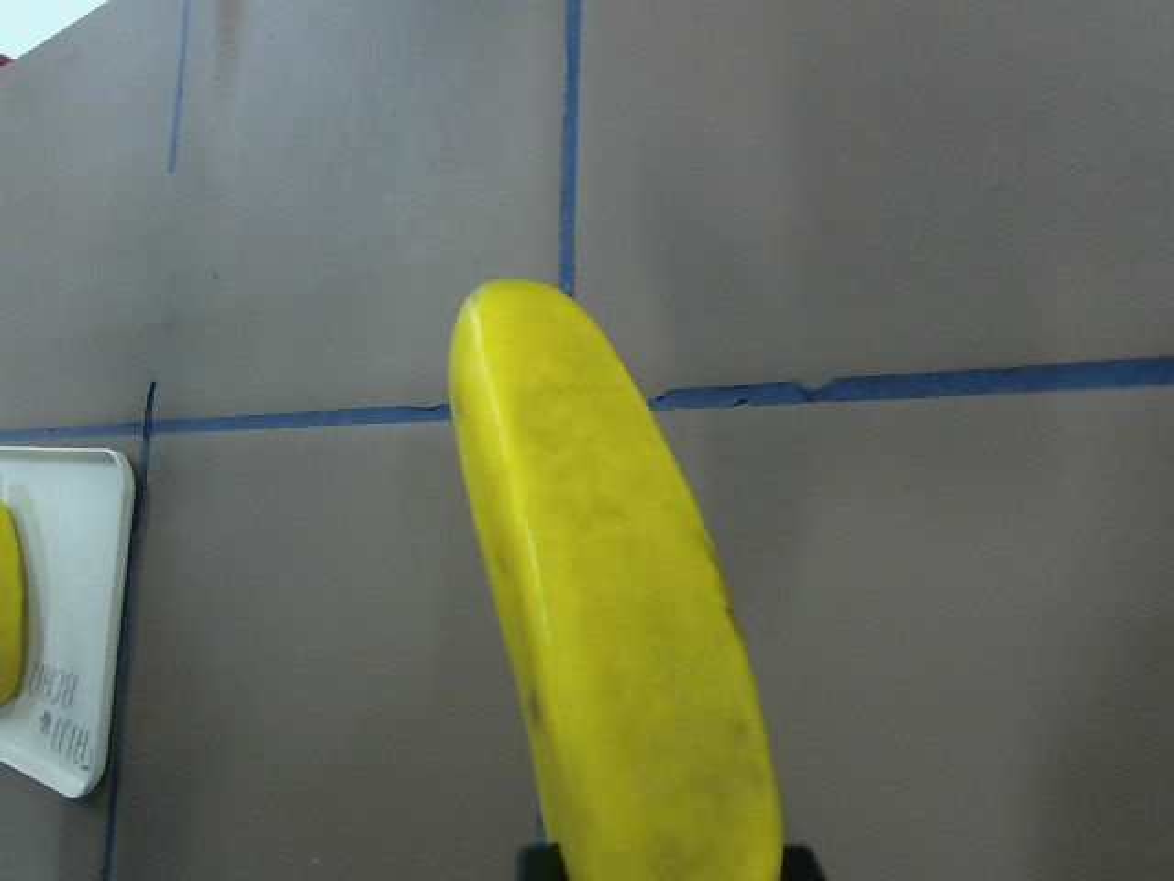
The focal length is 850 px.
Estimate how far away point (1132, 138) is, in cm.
30.1
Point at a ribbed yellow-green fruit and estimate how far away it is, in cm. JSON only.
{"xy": [650, 747], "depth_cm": 12.3}
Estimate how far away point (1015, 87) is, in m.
0.326
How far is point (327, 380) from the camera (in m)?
0.541
